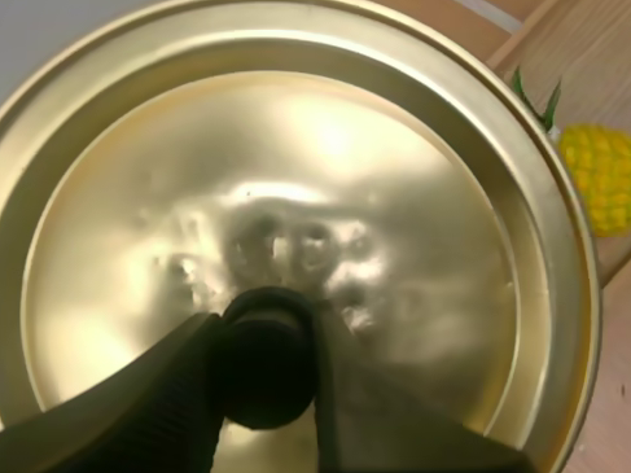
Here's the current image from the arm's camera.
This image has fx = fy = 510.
- the point at (452,97) distance from viewpoint: 138 millimeters.
- the lid at (397,204) distance from viewpoint: 147 millimeters.
- the point at (590,86) distance from viewpoint: 335 millimeters.
- the pineapple at (610,174) distance from viewpoint: 267 millimeters.
- the knob at (263,345) distance from viewpoint: 112 millimeters.
